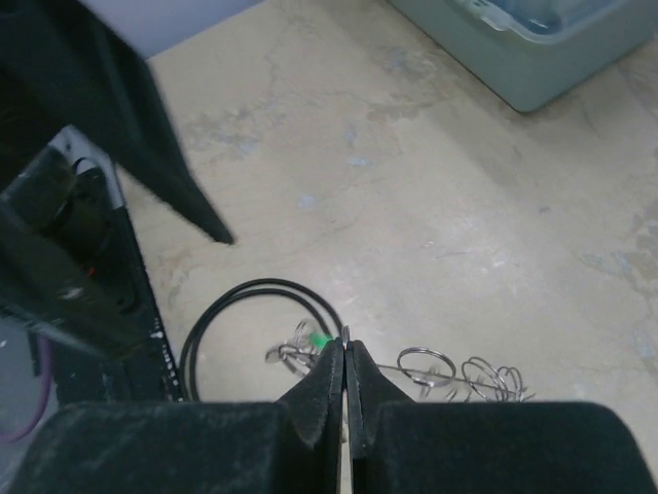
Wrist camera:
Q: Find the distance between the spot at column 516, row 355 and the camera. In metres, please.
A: 0.356 m
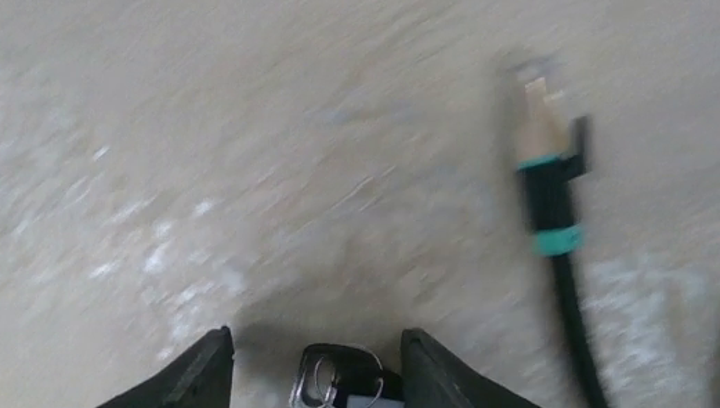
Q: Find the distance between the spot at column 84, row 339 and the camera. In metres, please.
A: 0.154 m
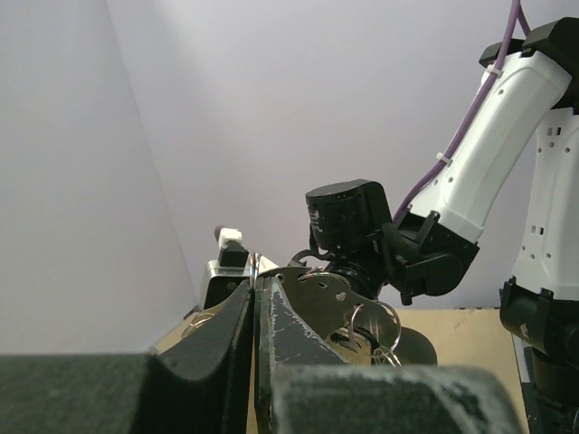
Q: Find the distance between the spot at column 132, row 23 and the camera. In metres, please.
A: 0.886 m
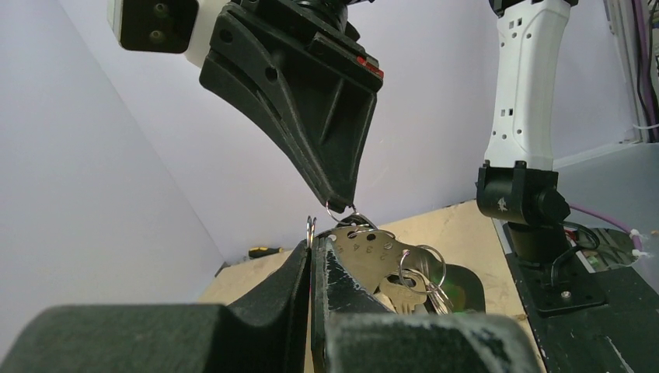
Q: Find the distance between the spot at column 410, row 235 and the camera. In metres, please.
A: 0.677 m
